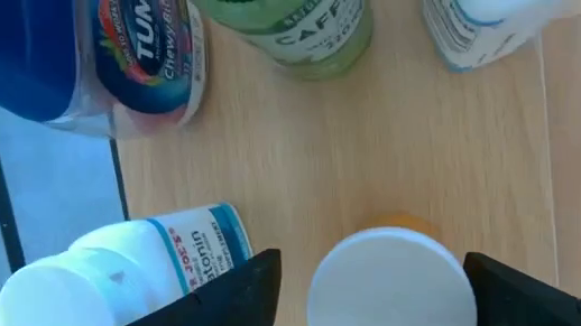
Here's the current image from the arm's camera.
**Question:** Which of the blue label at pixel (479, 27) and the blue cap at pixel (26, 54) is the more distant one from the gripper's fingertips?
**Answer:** the blue cap

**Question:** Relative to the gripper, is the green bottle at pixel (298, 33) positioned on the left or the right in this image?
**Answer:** left

